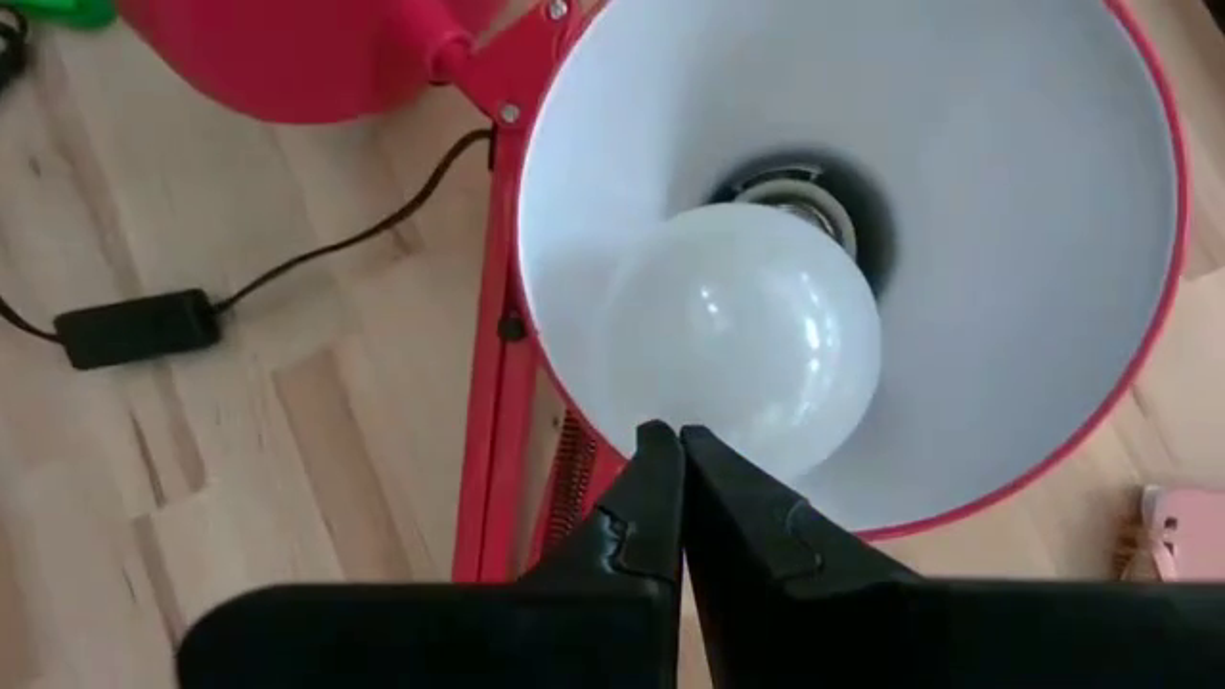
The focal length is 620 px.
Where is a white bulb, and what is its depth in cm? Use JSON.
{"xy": [737, 318], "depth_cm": 13.7}
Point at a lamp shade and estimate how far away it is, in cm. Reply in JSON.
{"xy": [950, 125], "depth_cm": 14.8}
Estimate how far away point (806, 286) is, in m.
0.139
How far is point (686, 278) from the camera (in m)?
0.138
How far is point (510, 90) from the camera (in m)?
0.207
